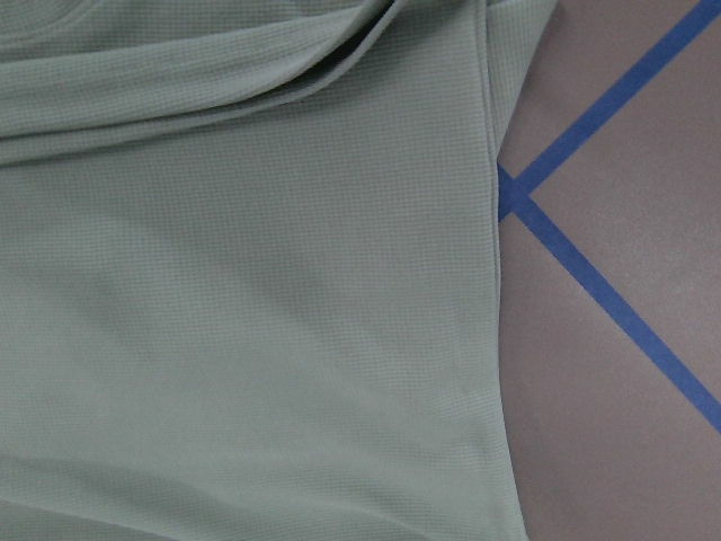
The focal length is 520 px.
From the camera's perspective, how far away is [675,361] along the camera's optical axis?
25.9cm

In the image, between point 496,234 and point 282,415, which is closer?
point 496,234

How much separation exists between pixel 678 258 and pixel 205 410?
0.24 m

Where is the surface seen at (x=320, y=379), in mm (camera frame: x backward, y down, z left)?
(-253, 54, 20)

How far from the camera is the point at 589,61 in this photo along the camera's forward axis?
0.737ft

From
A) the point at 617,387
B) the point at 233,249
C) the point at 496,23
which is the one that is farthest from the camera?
the point at 617,387

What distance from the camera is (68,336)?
0.25 metres

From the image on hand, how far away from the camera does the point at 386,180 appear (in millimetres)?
232

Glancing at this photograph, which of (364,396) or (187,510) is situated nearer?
(364,396)

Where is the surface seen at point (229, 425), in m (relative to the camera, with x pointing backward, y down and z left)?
(-0.261, 0.079, 0.067)

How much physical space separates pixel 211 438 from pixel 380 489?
0.09 meters

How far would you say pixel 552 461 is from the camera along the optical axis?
0.902 feet

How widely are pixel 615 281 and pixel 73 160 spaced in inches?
10.14

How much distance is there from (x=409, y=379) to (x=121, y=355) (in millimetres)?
141

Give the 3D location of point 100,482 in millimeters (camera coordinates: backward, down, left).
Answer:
(-278, 115, 140)

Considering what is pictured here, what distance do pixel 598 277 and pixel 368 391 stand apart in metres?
0.12

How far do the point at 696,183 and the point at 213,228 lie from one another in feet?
0.73

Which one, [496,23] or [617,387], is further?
[617,387]

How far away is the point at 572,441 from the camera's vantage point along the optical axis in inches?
10.69

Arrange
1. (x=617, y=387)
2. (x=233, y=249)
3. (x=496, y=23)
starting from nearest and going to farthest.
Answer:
(x=496, y=23)
(x=233, y=249)
(x=617, y=387)

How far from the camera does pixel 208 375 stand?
25.5 centimetres

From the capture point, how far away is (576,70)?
0.741ft

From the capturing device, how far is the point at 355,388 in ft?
0.83
